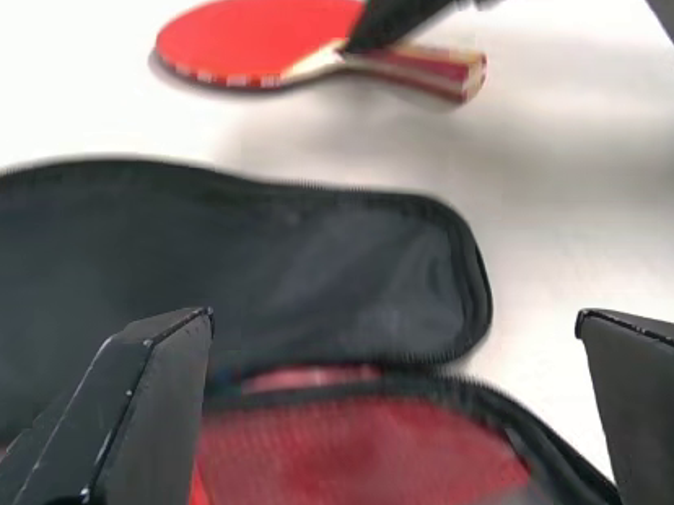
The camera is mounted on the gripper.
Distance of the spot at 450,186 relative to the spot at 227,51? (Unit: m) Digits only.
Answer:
0.222
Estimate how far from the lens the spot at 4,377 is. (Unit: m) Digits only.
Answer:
0.249
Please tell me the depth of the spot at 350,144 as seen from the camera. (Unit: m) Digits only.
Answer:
0.367
